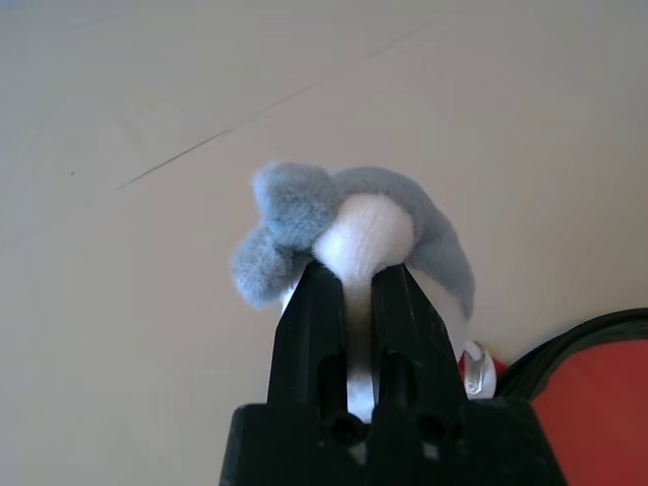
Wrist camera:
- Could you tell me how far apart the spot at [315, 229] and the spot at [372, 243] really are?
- 0.6 inches
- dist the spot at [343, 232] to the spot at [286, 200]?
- 0.6 inches
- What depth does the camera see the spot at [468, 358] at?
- 7.3 inches
